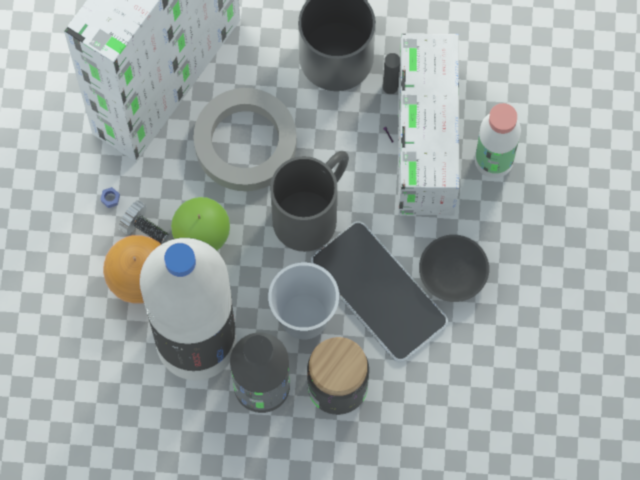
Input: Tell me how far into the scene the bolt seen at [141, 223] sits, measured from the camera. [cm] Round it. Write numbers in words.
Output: Two hundred fifty-one centimetres.
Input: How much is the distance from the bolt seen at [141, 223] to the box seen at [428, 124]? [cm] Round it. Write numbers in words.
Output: Thirty-three centimetres.
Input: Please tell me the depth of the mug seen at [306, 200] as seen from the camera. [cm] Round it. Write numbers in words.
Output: Two hundred fifty-four centimetres.
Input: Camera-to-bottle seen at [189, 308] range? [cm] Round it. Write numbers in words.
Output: Two hundred twenty-five centimetres.
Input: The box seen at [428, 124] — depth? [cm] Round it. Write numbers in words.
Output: Two hundred forty-seven centimetres.
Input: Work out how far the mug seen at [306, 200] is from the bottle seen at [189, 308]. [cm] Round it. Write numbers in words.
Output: Thirty-three centimetres.
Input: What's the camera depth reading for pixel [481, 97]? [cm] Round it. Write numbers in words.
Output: Two hundred fifty-eight centimetres.
